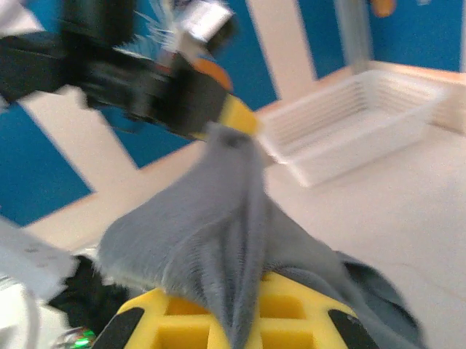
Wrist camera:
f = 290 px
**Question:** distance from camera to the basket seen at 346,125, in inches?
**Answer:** 29.7 inches.

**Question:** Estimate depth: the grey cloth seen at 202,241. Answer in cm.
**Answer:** 7.5 centimetres.

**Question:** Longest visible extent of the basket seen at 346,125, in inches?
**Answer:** 13.8 inches.

